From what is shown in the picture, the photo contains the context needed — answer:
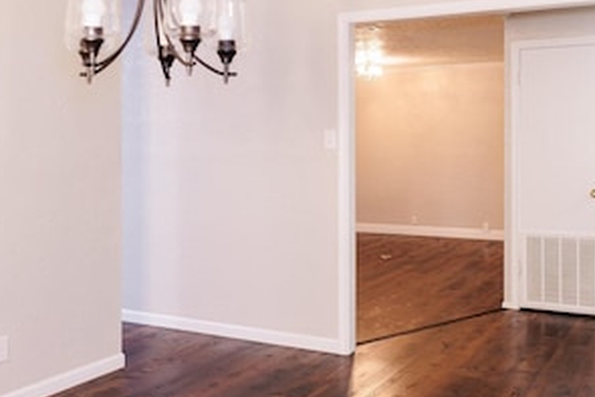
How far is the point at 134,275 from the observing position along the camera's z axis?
542cm

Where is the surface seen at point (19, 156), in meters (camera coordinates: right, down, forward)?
(-1.39, -0.21, 3.65)

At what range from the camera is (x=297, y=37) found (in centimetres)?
469

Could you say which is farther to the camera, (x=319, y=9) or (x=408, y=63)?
(x=408, y=63)

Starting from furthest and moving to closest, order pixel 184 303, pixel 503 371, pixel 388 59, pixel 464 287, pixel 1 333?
pixel 388 59, pixel 464 287, pixel 184 303, pixel 503 371, pixel 1 333

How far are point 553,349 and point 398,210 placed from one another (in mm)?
5604

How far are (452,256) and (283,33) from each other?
4.37 meters

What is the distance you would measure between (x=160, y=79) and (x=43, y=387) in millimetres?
2267

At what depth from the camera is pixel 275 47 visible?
15.6 feet

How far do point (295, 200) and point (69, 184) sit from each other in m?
1.46

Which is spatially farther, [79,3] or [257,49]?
[257,49]

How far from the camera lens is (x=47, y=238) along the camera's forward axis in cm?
385

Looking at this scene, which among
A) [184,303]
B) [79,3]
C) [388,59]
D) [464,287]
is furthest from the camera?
[388,59]

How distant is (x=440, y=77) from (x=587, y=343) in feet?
18.5

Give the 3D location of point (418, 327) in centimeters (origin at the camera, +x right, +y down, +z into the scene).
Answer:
(84, 89, 533)

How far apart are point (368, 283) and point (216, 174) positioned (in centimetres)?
241

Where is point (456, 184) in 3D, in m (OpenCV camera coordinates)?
(2.08, -0.20, 9.92)

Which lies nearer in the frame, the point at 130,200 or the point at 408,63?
the point at 130,200

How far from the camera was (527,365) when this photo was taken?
4.47 metres

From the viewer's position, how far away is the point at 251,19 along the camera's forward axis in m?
4.85

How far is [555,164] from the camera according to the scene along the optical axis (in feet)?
18.6

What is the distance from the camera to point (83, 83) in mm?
3981

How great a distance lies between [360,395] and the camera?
3.94m
